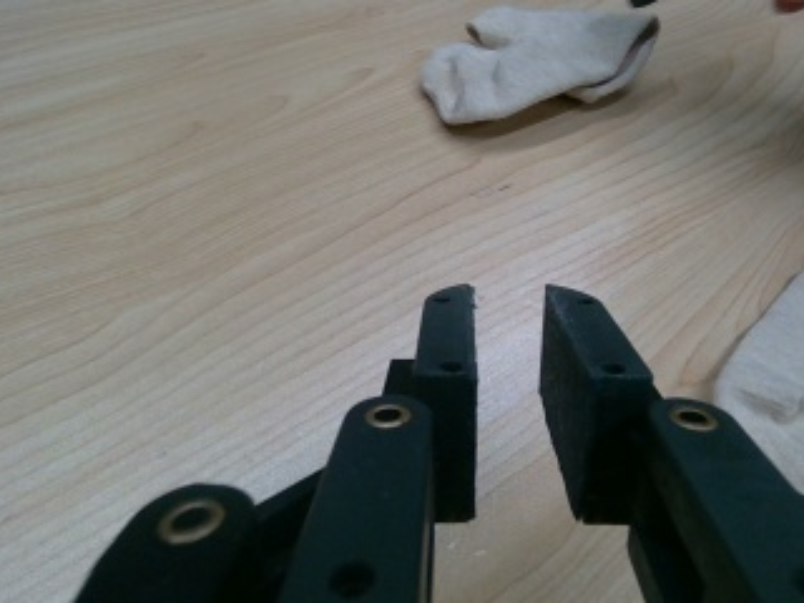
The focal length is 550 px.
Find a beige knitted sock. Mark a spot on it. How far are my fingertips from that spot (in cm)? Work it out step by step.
Where the fingertips would meet: pixel (501, 338), depth ~ 11.4 cm
Beige knitted sock: pixel (554, 54), depth ~ 27.6 cm
Forward = object depth - fingertip depth = 27.6 - 11.4 = 16.2 cm
Right of the fingertips ~ 4.1 cm
Down from the fingertips ~ -13.3 cm
Straight-line distance = sqrt(forward**2 + right**2 + down**2) = sqrt(16.2**2 + 4.1**2 + (-13.3)**2) = 21.4 cm
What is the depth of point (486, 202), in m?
0.228
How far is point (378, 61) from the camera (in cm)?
29.6
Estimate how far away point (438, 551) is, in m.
0.143
